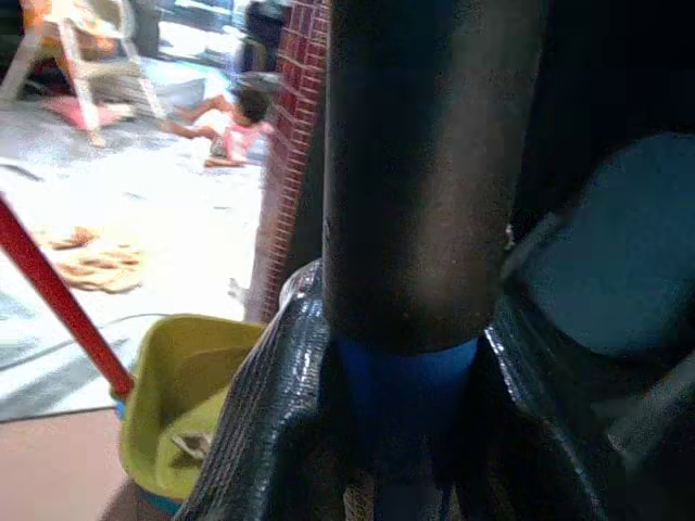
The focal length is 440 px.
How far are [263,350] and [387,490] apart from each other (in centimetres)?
3.1

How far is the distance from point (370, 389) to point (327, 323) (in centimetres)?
1.1

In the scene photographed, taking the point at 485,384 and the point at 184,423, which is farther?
the point at 184,423

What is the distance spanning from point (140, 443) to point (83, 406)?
1.730ft

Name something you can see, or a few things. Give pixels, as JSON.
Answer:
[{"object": "person", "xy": [240, 123]}]

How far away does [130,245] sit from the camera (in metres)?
1.39

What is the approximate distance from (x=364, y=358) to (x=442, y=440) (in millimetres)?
20

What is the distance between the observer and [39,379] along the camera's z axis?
37.87 inches

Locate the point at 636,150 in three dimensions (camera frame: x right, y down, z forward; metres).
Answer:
(0.567, -0.206, 0.866)

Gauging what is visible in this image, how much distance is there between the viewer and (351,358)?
62 millimetres

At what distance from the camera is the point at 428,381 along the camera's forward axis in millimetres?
61

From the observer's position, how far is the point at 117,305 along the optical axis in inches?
47.26

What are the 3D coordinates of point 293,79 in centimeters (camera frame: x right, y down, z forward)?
(-9.1, -29.8, 75.0)

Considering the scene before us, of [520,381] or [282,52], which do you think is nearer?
[520,381]

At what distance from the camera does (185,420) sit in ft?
2.07

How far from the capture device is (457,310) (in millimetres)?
57

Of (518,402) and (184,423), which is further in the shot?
(184,423)

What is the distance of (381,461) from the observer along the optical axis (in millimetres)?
69
